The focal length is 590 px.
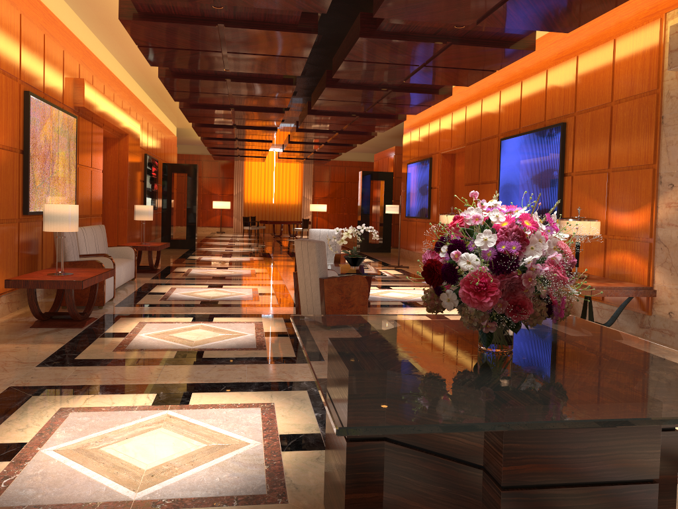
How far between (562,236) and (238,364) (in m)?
3.17

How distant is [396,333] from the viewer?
2.70 meters

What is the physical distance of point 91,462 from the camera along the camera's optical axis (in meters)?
2.94

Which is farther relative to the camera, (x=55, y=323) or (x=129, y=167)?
(x=129, y=167)

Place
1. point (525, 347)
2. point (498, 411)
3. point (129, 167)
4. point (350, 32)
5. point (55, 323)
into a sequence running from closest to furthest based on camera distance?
point (498, 411)
point (525, 347)
point (55, 323)
point (350, 32)
point (129, 167)

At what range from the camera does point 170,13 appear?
20.9 feet

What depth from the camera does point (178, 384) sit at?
14.0ft

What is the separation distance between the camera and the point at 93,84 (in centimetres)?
991

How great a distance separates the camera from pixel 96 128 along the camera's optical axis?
33.4ft

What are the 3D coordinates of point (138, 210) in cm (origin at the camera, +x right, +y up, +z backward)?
(-372, 38, -1090)

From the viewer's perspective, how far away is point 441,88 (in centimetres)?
990

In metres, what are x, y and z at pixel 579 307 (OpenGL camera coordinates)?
(3.16, -1.01, -7.72)

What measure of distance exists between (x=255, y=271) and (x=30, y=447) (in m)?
8.77

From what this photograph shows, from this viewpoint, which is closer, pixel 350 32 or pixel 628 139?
pixel 628 139

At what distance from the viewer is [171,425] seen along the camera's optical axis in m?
3.46

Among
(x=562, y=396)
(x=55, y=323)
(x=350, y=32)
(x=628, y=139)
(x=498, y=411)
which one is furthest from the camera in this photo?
(x=350, y=32)

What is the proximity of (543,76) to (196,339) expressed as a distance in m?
6.29

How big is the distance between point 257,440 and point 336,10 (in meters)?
6.76

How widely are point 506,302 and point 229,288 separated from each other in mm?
7492

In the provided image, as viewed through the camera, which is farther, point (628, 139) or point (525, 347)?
point (628, 139)

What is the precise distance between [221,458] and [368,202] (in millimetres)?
15210

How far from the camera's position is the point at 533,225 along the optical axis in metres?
2.22

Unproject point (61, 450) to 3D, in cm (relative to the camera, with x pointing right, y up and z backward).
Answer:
(-145, -115, -308)
